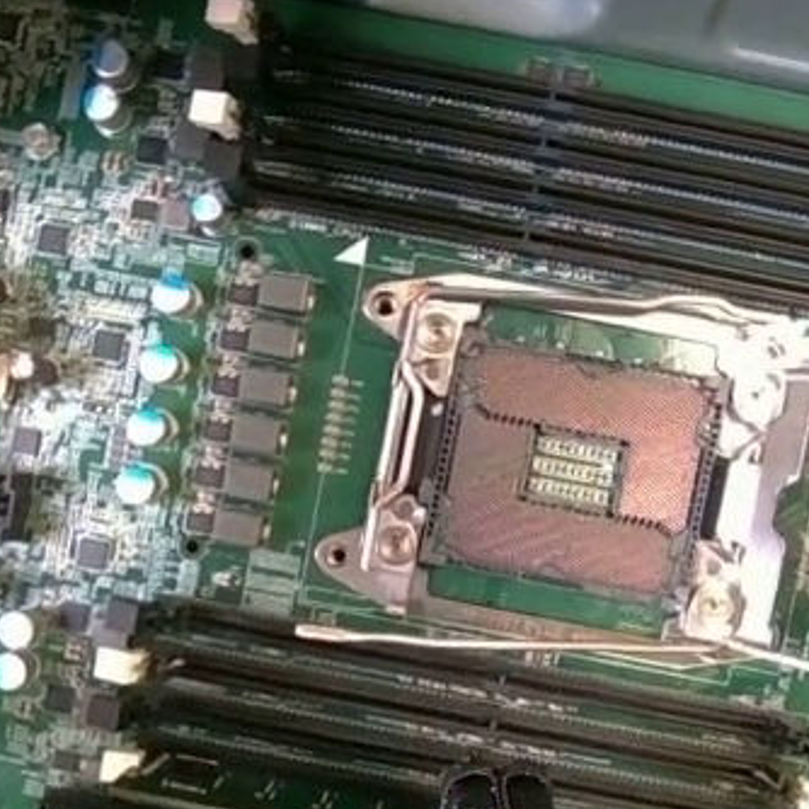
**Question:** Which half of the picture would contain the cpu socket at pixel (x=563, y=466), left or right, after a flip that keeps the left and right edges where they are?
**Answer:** right

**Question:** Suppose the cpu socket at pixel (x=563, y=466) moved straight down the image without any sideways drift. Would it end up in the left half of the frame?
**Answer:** no

